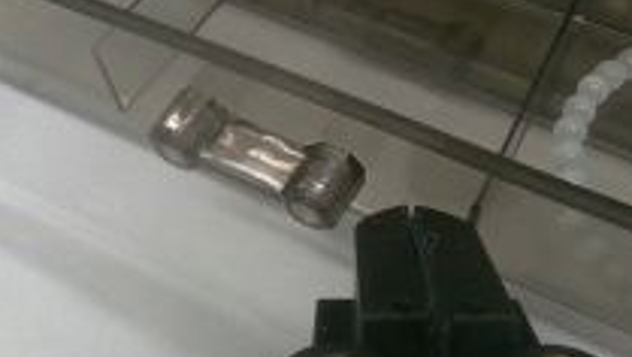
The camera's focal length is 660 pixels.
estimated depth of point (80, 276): 14.7 cm
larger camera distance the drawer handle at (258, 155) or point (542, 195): the drawer handle at (258, 155)
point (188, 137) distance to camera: 10.9 cm
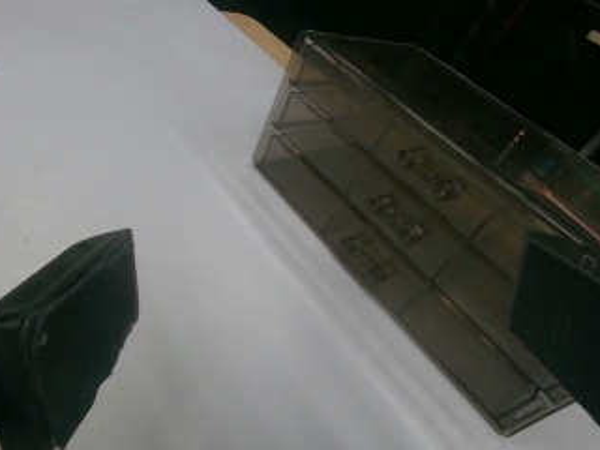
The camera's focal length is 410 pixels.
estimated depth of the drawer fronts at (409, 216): 22.7 cm
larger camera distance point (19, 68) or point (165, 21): point (165, 21)
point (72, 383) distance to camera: 6.2 cm
